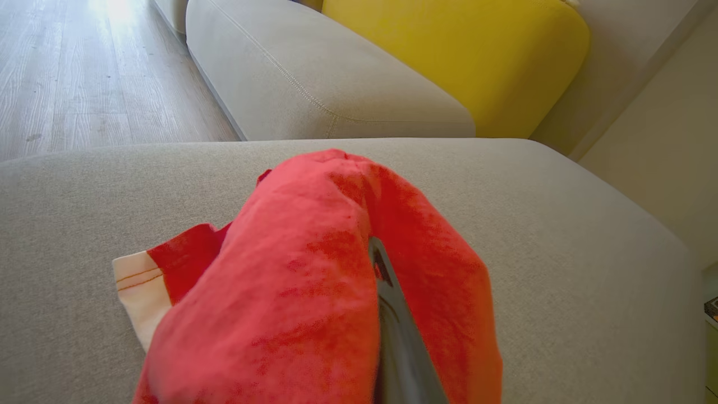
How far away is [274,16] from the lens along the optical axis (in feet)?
2.71

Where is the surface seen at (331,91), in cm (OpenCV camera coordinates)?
(-5.3, -21.5, 54.6)

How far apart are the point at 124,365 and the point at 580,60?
1031mm

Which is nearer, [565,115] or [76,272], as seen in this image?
[76,272]

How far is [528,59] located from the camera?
701mm

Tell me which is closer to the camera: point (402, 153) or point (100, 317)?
point (100, 317)

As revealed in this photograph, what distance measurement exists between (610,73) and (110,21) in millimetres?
2068

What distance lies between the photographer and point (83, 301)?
6.20 inches

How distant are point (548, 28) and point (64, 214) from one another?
933 mm

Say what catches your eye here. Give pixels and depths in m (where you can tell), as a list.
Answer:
- red garment (302, 270)
- grey seat cushion (560, 252)
- yellow cushion (460, 50): 0.827 m

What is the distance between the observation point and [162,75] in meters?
1.05

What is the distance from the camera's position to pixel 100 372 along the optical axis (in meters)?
0.13

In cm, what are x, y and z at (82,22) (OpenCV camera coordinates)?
(-128.2, -83.1, 121.5)

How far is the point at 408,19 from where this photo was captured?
0.95m

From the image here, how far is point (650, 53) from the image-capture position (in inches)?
26.73

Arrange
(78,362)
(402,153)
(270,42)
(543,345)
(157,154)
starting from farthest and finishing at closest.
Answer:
(270,42), (402,153), (157,154), (543,345), (78,362)

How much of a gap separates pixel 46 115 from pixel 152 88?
0.32m

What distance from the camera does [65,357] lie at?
0.14m
